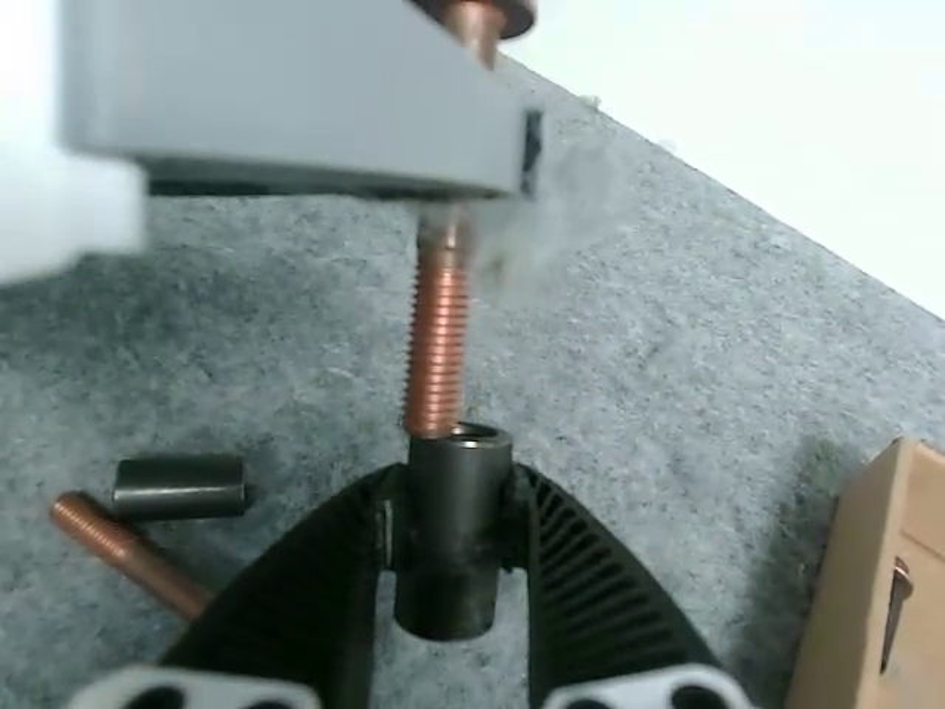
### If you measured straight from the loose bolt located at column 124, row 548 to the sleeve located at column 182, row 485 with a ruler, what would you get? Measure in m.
0.021 m

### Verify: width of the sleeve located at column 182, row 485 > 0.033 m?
no

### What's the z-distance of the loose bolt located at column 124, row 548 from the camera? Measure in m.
0.179 m

